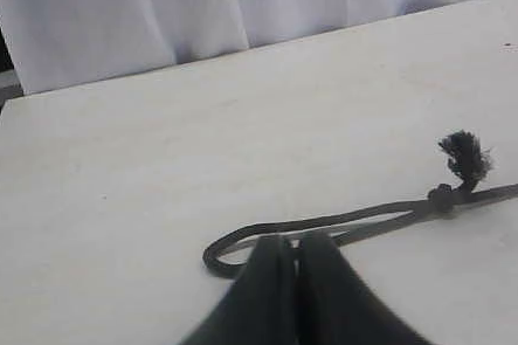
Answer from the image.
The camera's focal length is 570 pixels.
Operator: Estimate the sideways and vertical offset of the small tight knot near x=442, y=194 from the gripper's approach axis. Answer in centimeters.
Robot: 10.6 centimeters right, 10.4 centimeters down.
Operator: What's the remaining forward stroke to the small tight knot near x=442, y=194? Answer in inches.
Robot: Approx. 10.8 inches.
